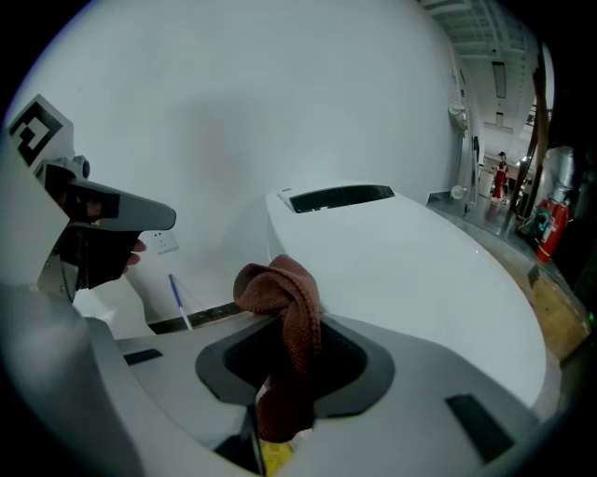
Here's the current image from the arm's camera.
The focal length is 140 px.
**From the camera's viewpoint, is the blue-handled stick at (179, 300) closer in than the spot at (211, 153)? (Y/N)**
N

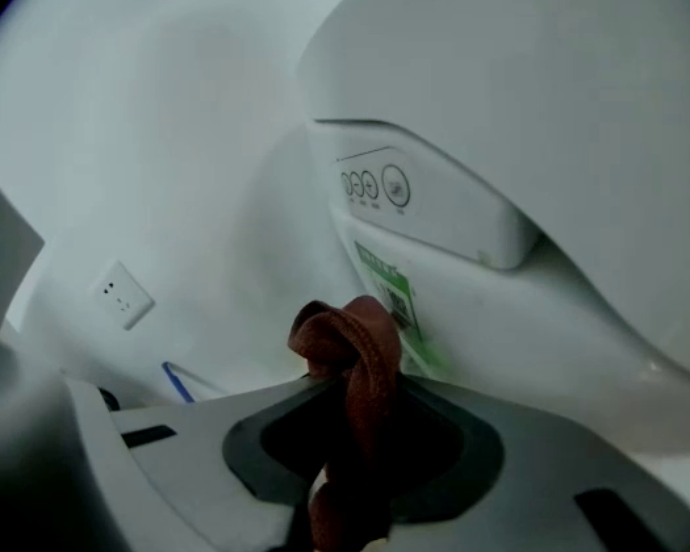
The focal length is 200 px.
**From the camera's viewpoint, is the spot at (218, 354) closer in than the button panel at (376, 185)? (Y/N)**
N

